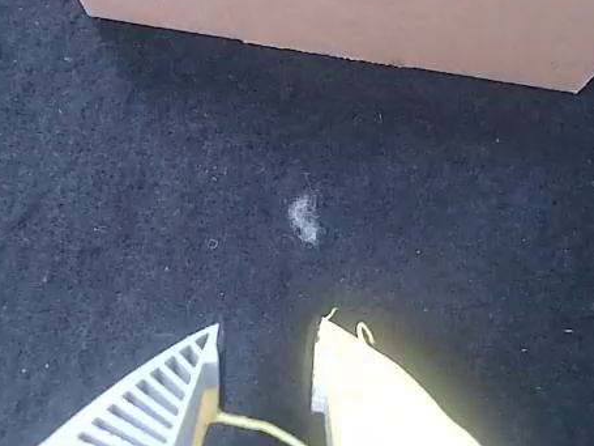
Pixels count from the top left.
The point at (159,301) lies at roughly 18.2 cm from the camera.
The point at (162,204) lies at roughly 19.3 cm from the camera.
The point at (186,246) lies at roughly 18.9 cm from the camera.
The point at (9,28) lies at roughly 21.5 cm from the camera.
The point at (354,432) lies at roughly 9.6 cm from the camera.
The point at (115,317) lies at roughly 18.1 cm from the camera.
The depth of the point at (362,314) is 17.7 cm.
